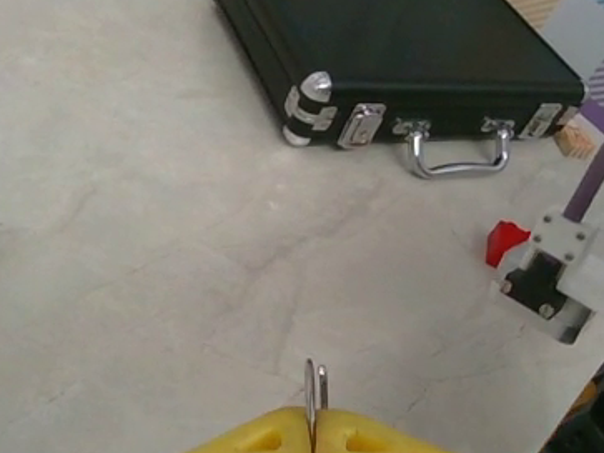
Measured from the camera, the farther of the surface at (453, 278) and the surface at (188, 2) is the surface at (188, 2).
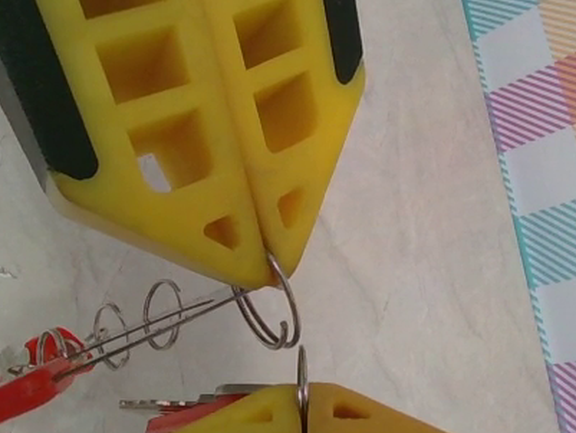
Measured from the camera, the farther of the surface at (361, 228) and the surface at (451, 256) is the surface at (451, 256).
